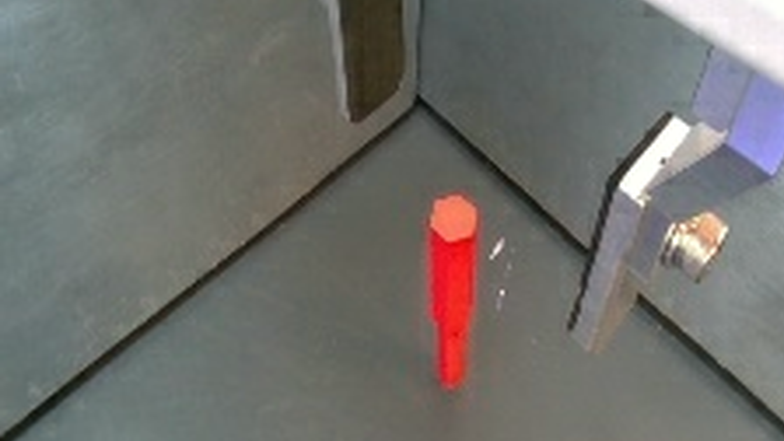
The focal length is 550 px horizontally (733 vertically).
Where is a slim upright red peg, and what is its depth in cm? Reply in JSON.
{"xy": [453, 285], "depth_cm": 26.0}
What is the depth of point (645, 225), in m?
0.11
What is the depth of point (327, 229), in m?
0.38
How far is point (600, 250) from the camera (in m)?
0.12
